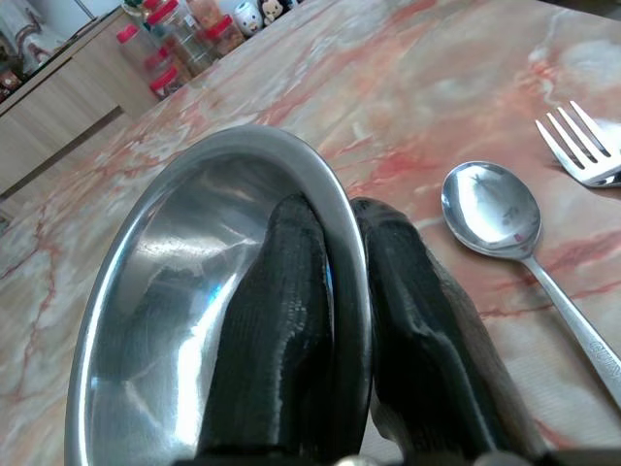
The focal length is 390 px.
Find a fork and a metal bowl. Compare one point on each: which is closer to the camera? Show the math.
Fork: at (598, 170), depth: about 18.1 cm
Metal bowl: at (186, 243), depth: about 14.8 cm
Compare the depths: 14.8 < 18.1
Answer: metal bowl
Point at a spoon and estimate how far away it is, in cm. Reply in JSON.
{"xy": [490, 209], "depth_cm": 17.8}
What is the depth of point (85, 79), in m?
1.03
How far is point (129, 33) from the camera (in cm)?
120.5
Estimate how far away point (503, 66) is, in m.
0.27
